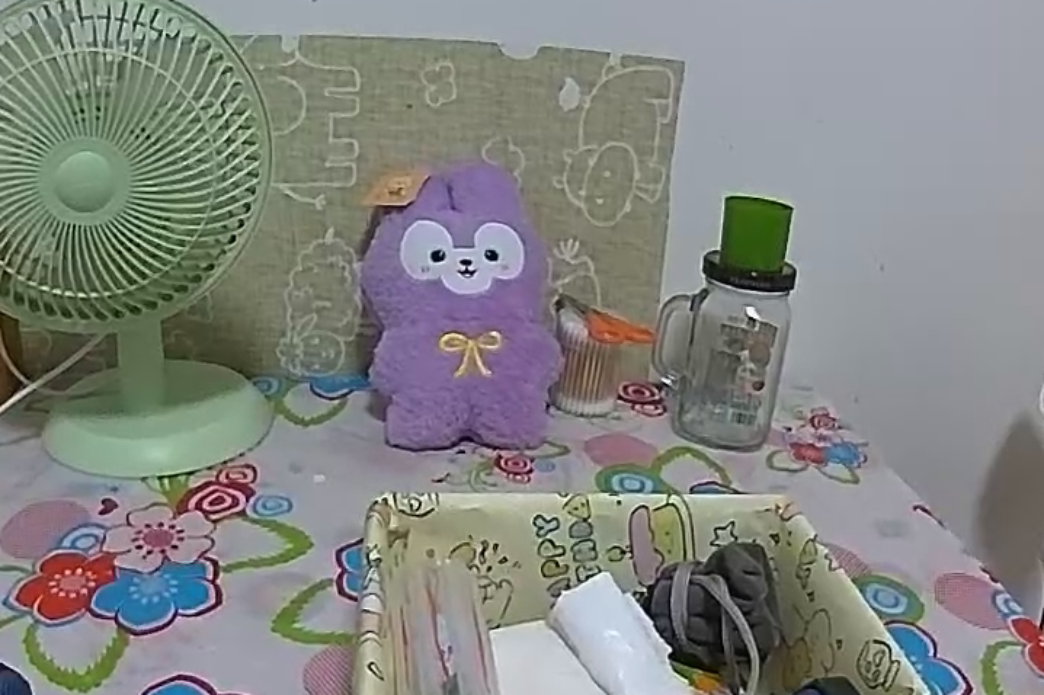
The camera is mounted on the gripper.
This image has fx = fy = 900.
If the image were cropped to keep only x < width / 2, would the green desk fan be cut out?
no
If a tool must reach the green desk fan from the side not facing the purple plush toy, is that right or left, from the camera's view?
left
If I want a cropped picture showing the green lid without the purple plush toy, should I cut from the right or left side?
left
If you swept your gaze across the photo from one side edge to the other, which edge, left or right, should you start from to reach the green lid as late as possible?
left
